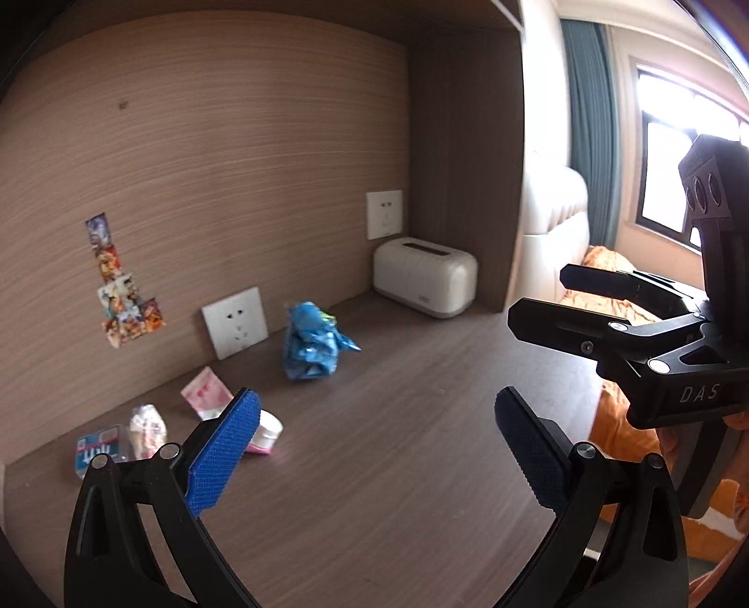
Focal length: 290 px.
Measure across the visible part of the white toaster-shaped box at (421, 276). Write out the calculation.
Actual span ≈ 18.4 cm
Opposite edges: (373, 264), (475, 291)
Span in the image = √((475 - 373)² + (291 - 264)²) = 106 px
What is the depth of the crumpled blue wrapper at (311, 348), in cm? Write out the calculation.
Actual span ≈ 8.1 cm
Opposite edges: (288, 319), (333, 374)
Span in the image = √((333 - 288)² + (374 - 319)²) = 71 px
Distance from the camera = focal length · actual span / span in the image = 290 · 8.1 / 71 = 33.1 cm
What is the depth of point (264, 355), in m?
0.380
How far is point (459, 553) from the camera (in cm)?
15.7
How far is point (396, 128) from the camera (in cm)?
44.2
